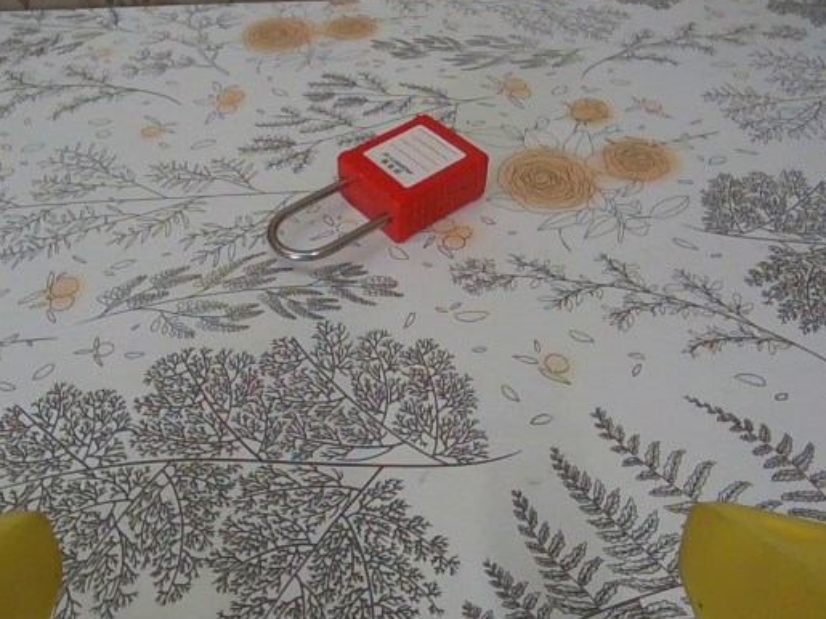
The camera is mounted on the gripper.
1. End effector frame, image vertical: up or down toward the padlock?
up
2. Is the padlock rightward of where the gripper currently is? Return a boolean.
true
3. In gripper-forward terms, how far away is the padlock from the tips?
160 mm
